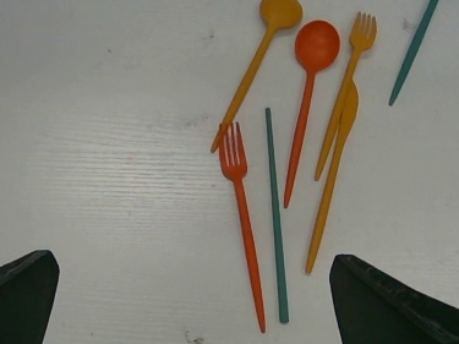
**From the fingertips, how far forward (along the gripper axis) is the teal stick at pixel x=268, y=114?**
About 254 mm

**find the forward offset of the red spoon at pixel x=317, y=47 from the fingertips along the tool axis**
About 303 mm

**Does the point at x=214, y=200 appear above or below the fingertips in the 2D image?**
Above

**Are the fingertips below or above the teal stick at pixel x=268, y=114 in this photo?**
Below

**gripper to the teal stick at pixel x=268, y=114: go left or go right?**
Right

